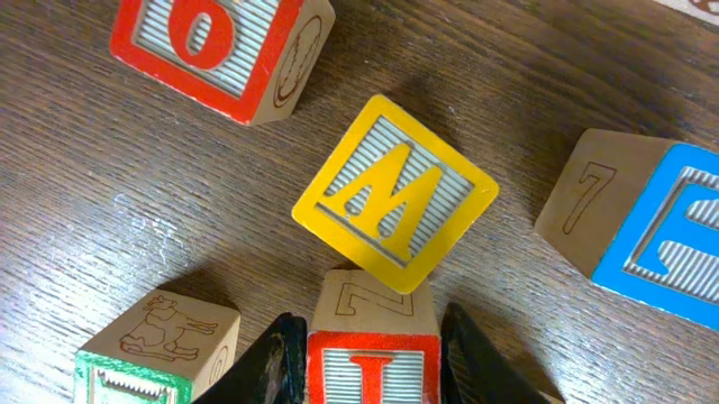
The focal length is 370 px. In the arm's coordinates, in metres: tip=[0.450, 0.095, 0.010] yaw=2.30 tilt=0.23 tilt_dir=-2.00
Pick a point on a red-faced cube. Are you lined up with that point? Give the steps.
Red-faced cube: at (373, 342)
Spot straight below the gripper: (356, 331)
Gap right in the image ≈ 0.005 m
Gap up in the image ≈ 0.009 m (measured in the arm's xy plane; from this camera angle, the point appears below the landing spot)
Image right, in the arm's axes = (cos(yaw), sin(yaw)) = (cos(2.30), sin(2.30)) = (-0.666, 0.746)
Image up, in the arm's axes = (-sin(yaw), cos(yaw)) = (-0.746, -0.666)
Move = gap right × image right + gap up × image up = 0.005 × (-0.666, 0.746) + 0.009 × (-0.746, -0.666) = (-0.010, -0.002) m
Goal = tip + move = (0.450, 0.095) + (-0.010, -0.002) = (0.440, 0.093) m
Distance to move = √((-0.010)² + (-0.002)²) = 0.010 m
Lined up (within 0.02 m)? 0.010 < 0.02, so yes
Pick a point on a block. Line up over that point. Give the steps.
Block: at (396, 198)
Spot straight below the gripper: (356, 331)
Gap right in the image ≈ 0.009 m
Gap up in the image ≈ 0.040 m
Image right, in the arm's axes = (cos(yaw), sin(yaw)) = (cos(2.30), sin(2.30)) = (-0.666, 0.746)
Image up, in the arm's axes = (-sin(yaw), cos(yaw)) = (-0.746, -0.666)
Move = gap right × image right + gap up × image up = 0.009 × (-0.666, 0.746) + 0.040 × (-0.746, -0.666) = (-0.036, -0.020) m
Goal = tip + move = (0.450, 0.095) + (-0.036, -0.020) = (0.414, 0.075) m
Distance to move = √((-0.036)² + (-0.020)²) = 0.041 m
Already lined up (within 0.02 m)? 0.041 ≥ 0.02, so no
